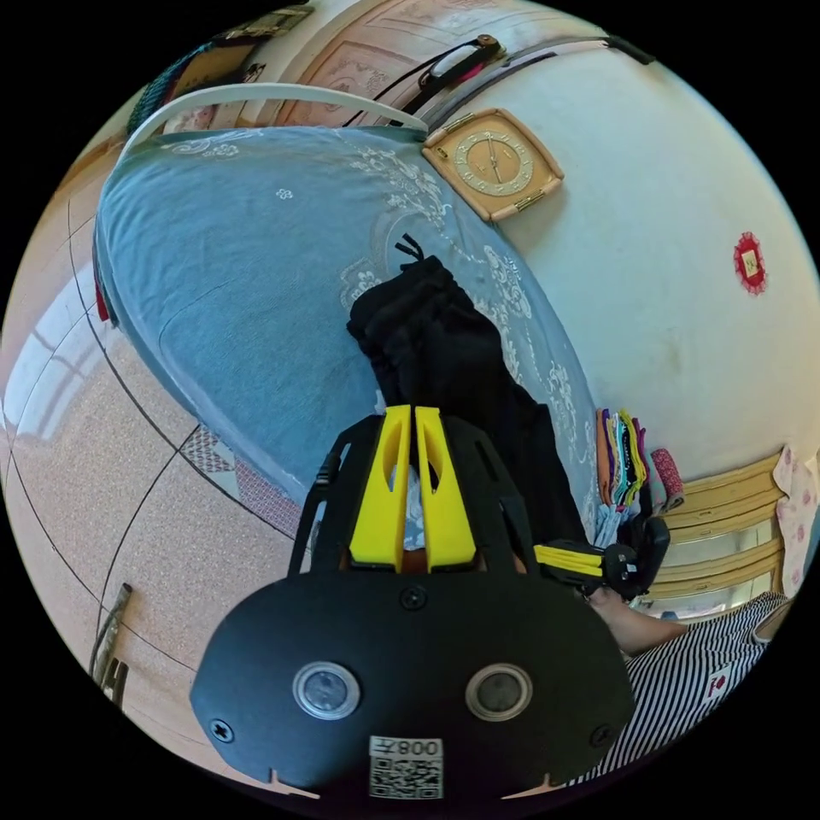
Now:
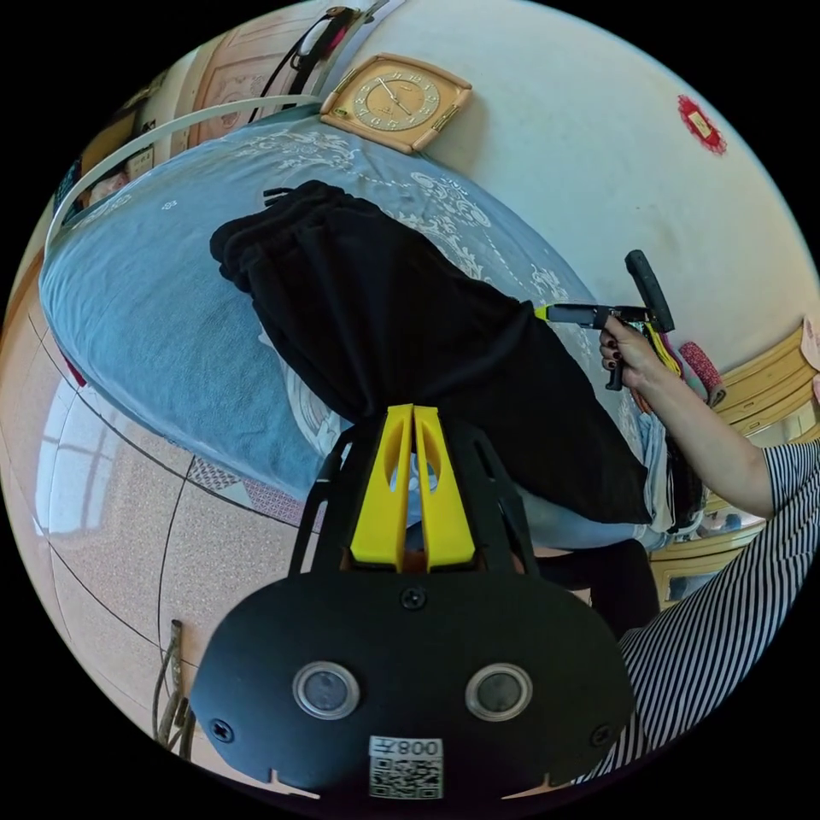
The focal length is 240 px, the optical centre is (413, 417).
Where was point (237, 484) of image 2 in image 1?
[229, 472]
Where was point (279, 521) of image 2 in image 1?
[261, 519]
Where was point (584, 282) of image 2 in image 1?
[587, 379]
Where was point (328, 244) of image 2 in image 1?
[445, 344]
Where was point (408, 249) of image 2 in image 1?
[491, 362]
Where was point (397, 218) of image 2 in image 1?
[472, 301]
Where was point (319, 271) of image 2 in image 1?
[437, 370]
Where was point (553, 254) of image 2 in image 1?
[568, 348]
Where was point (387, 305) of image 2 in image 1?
[469, 409]
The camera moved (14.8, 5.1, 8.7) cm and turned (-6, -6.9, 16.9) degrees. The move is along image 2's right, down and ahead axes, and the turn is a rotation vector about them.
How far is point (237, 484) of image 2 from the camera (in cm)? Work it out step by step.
Match in image 1: (229, 472)
Lens distortion: too large to triangulate
Depth by eye: about 73.4 cm
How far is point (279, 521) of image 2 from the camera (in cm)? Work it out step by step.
Match in image 1: (261, 519)
Lens distortion: too large to triangulate
Depth by eye: about 77.9 cm
